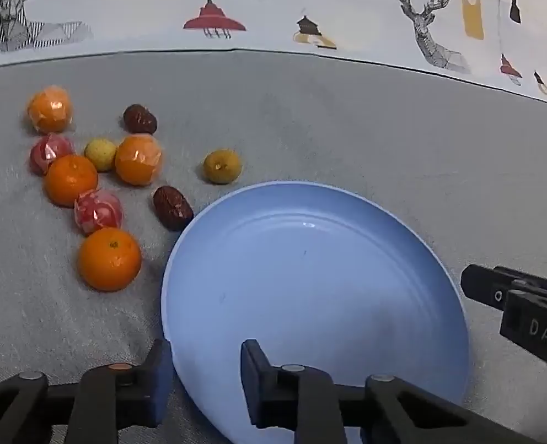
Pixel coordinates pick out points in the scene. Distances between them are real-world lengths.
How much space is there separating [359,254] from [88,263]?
0.183 metres

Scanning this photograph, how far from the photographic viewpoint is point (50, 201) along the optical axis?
25.9cm

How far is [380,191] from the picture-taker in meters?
0.354

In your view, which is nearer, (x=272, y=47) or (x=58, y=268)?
(x=58, y=268)

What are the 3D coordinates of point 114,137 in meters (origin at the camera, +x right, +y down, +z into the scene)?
(-0.130, -0.072, 0.319)

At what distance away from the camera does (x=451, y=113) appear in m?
0.508

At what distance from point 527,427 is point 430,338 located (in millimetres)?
122

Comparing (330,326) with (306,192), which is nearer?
(330,326)

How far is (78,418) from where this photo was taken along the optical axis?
68 mm

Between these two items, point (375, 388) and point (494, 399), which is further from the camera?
point (494, 399)

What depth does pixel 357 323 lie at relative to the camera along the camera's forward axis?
24.8 cm

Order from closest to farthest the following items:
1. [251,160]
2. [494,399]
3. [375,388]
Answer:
[375,388] < [494,399] < [251,160]

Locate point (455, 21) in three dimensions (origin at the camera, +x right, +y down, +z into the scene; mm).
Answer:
(354, -375, 653)

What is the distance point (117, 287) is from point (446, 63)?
0.643 meters

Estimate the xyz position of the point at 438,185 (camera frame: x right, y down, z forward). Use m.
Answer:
(0.166, -0.038, 0.389)

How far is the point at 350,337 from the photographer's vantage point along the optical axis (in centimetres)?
24.0

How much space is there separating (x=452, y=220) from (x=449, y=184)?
52 millimetres

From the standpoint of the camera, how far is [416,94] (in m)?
0.511

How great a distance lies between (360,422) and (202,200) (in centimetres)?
22.8

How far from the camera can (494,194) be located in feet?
1.358

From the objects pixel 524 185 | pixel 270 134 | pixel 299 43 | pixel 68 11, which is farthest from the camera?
pixel 299 43

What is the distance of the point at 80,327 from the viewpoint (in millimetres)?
209

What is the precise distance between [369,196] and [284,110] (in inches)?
4.89
